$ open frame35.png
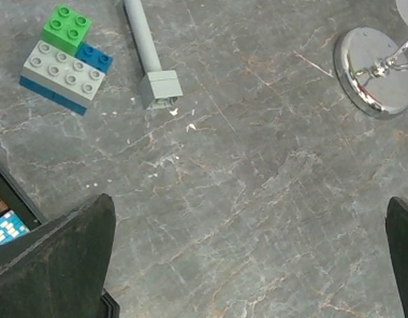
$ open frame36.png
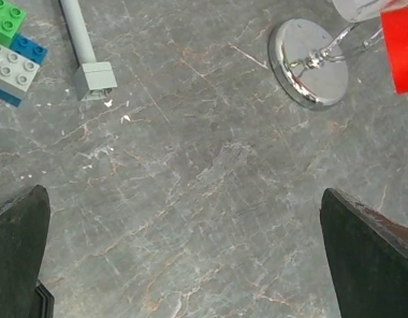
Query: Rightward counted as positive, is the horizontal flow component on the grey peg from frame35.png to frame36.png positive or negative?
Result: negative
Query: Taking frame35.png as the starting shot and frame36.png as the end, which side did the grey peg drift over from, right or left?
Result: right
